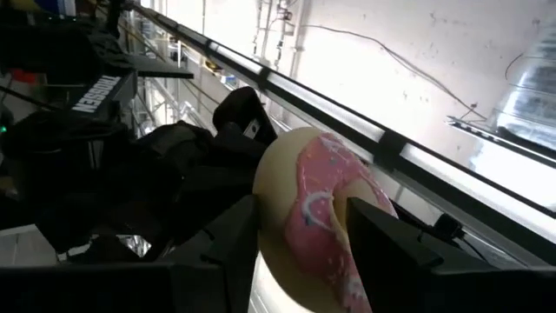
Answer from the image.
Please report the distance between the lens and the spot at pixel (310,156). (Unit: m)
approximately 0.112 m

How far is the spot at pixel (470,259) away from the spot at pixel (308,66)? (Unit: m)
approximately 2.604 m

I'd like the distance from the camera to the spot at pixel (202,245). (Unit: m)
approximately 0.066 m

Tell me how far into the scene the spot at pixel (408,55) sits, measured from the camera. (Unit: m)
approximately 1.847 m

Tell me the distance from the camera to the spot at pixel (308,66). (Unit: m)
approximately 2.515 m

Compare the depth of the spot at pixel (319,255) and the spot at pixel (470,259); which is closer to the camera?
the spot at pixel (470,259)

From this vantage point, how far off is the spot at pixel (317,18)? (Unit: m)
approximately 2.422 m

